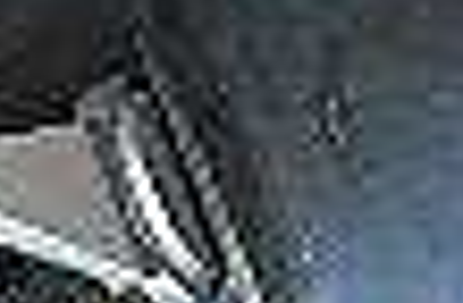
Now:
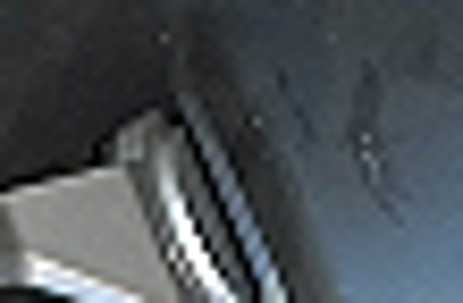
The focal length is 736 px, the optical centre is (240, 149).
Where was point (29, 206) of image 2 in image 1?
out of view
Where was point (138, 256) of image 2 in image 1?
[96, 214]
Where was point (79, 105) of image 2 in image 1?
[49, 71]
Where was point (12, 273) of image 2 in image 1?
out of view
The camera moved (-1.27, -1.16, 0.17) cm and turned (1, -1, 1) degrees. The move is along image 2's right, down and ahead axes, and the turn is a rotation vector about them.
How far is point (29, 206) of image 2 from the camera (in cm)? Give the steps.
In image 1: out of view, so can't triangulate
Depth by eye ≈ 27.2 cm
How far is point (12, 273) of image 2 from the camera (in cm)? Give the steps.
In image 1: out of view, so can't triangulate
Depth by eye ≈ 25.4 cm
